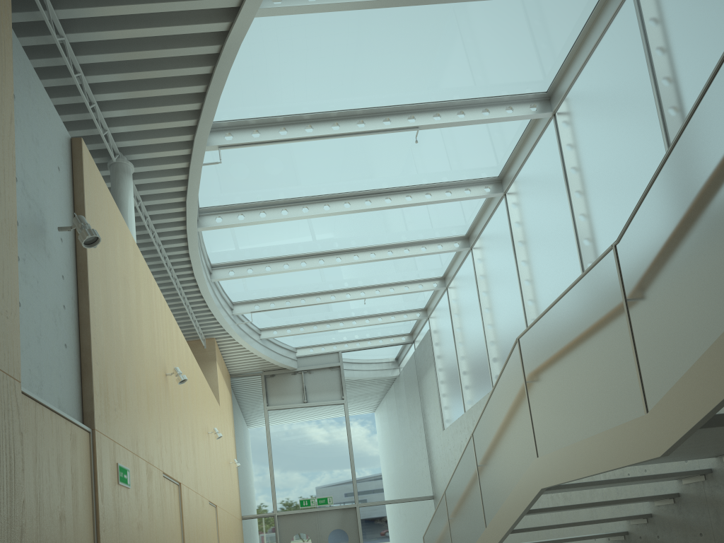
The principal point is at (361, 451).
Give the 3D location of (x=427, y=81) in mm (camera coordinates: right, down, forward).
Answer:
(713, -4032, 6553)

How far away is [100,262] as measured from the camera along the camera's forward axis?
429 centimetres

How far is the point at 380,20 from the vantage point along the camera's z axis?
18.5ft

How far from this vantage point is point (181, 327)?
36.6ft

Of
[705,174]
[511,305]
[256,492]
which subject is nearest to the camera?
[705,174]

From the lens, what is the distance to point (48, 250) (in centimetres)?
350

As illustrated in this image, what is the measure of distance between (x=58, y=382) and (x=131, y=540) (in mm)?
1432

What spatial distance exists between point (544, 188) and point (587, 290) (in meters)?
4.56

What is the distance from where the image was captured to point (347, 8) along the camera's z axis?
5166 millimetres

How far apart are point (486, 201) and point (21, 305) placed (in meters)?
7.99

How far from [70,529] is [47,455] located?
468 mm

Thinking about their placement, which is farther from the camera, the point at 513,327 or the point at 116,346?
the point at 513,327

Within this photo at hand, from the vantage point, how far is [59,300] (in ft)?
11.8

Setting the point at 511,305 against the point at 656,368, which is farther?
the point at 511,305

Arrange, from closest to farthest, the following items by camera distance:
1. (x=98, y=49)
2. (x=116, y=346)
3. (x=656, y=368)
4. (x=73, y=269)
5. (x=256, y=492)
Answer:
1. (x=656, y=368)
2. (x=73, y=269)
3. (x=116, y=346)
4. (x=98, y=49)
5. (x=256, y=492)

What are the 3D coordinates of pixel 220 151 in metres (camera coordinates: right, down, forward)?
(-1.57, -3.31, 6.63)

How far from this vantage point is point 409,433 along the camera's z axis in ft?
49.7

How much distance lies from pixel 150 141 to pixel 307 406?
364 inches

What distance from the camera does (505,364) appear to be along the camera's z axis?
5.25 metres

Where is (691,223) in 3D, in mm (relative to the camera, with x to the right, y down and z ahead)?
(1538, -1064, 2800)

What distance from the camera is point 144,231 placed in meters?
7.59

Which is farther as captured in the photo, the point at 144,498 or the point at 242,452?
the point at 242,452

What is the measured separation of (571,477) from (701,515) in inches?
72.7
